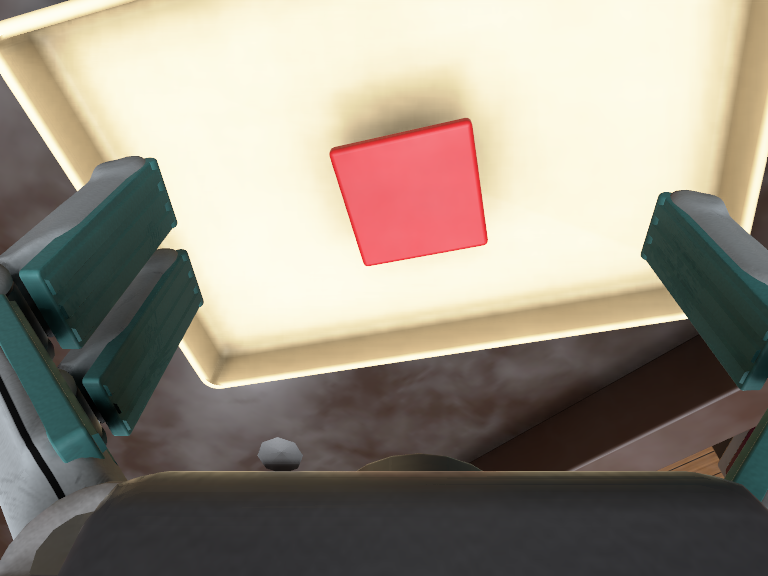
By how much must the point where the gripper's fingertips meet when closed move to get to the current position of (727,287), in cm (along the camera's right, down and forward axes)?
(5.9, 1.5, -3.4)

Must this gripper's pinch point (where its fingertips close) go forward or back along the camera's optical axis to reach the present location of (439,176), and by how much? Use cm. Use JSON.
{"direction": "forward", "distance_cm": 5.5}

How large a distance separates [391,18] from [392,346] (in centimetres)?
14.8

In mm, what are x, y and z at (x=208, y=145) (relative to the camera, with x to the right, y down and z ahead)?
(-73, -59, 212)

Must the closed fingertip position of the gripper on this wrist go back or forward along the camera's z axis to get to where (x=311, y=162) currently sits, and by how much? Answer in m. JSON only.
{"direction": "forward", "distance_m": 0.084}

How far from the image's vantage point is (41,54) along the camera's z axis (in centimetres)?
18.9

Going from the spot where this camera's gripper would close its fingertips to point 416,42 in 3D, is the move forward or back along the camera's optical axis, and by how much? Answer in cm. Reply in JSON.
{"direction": "forward", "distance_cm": 5.4}

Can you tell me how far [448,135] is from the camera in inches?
6.98

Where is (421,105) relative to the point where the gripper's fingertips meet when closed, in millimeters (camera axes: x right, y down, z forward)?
(8, -57, 68)

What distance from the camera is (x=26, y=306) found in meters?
0.09

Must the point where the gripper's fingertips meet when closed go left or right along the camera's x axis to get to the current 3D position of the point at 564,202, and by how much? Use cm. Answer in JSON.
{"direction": "right", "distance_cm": 7.3}

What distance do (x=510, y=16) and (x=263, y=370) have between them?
197 mm

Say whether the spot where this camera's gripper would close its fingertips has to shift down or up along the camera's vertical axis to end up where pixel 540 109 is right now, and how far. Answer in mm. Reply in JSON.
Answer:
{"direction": "up", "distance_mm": 55}

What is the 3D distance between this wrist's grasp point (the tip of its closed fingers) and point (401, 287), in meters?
0.12

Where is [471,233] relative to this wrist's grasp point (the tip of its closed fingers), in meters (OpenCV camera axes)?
(0.028, -0.006, 0.069)

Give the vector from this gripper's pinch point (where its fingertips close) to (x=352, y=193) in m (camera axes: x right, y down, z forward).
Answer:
(-0.019, -0.021, 0.060)

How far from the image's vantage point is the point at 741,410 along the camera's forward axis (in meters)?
0.25

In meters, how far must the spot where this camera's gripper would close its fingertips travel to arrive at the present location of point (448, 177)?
0.06

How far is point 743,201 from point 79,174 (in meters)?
0.26

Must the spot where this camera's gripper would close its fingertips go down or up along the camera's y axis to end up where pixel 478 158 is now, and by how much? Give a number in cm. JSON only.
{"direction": "up", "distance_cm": 3.9}
